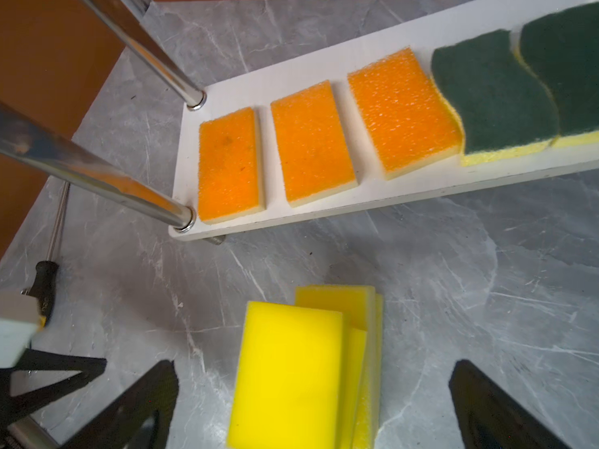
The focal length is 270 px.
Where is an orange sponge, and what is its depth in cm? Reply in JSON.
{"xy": [416, 134], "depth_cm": 24.2}
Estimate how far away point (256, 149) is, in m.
0.29
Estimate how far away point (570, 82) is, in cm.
21.3
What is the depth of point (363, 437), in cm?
20.2
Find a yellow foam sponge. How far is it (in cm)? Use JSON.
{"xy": [284, 420], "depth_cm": 16.9}
